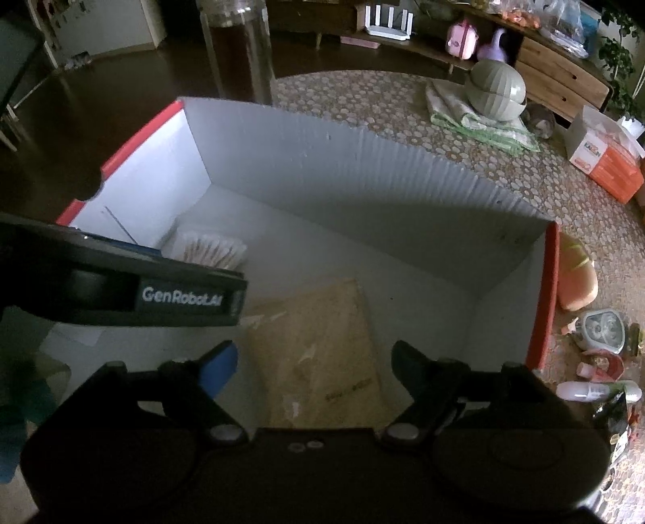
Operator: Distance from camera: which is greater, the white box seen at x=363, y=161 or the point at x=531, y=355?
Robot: white box seen at x=363, y=161
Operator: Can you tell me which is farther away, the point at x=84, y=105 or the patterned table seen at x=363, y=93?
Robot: point at x=84, y=105
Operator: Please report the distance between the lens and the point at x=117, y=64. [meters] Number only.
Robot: 1.854
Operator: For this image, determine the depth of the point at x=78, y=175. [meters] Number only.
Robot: 1.147
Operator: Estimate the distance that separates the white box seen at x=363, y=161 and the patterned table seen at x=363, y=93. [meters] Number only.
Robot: 0.270
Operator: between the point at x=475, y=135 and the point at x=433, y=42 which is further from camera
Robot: point at x=433, y=42
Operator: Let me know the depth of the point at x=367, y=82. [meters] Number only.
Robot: 0.382
